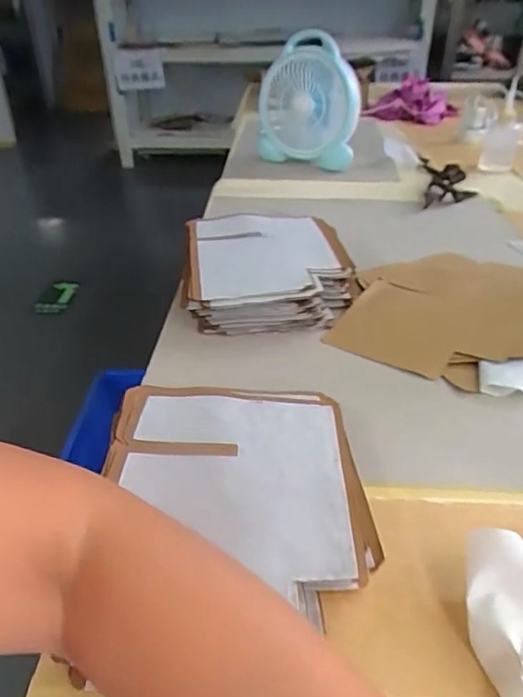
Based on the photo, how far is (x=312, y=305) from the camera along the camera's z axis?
2.064ft

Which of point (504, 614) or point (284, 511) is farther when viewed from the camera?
point (284, 511)

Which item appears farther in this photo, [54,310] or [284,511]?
[54,310]

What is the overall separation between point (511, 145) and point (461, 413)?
732 millimetres

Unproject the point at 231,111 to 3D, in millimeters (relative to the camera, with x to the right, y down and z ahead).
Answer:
(-142, -1136, 2585)

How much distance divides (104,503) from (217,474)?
214 millimetres

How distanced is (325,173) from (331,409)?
69.5 centimetres

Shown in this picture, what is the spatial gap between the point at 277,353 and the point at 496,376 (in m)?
0.234

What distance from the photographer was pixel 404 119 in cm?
141.0

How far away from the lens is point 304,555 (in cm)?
37.6

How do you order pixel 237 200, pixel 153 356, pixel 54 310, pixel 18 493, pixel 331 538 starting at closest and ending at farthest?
pixel 18 493 < pixel 331 538 < pixel 153 356 < pixel 237 200 < pixel 54 310

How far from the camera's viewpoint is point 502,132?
1.053m

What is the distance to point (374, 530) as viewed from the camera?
41.5 cm

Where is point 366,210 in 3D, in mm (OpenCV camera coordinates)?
(193, -253, 989)

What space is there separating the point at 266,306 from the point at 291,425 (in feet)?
0.594

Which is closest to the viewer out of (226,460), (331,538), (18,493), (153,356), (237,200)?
(18,493)

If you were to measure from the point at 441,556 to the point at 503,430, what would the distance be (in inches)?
7.07

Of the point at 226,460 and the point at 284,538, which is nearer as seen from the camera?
the point at 284,538

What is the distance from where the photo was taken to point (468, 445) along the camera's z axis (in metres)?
0.517

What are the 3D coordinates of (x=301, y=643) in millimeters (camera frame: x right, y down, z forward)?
(16, 114, 209)

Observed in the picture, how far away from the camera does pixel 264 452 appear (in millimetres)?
456

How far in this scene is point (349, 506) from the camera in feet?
1.370

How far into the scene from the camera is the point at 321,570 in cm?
36.5
